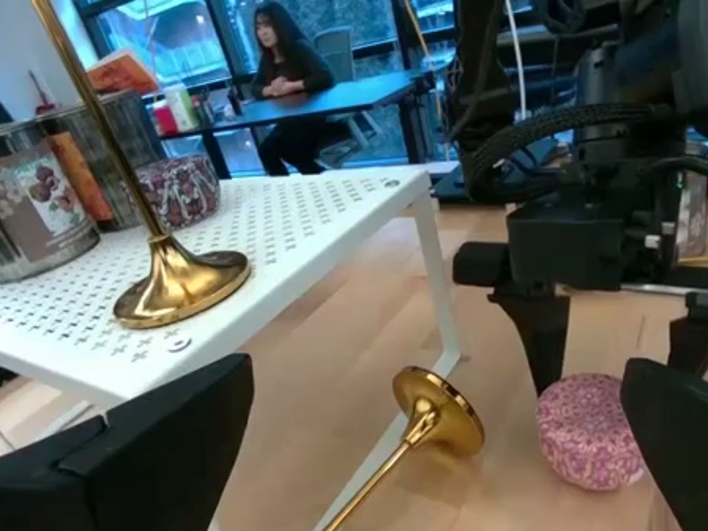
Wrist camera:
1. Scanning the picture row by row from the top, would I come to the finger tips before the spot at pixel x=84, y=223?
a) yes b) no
b
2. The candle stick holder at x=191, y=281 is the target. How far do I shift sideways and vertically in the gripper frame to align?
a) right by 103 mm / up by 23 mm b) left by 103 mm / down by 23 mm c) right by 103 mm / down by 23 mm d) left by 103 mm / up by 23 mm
b
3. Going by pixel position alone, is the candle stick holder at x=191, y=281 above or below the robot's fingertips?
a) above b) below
a
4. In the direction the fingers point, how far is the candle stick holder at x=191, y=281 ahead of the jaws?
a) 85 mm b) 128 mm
b
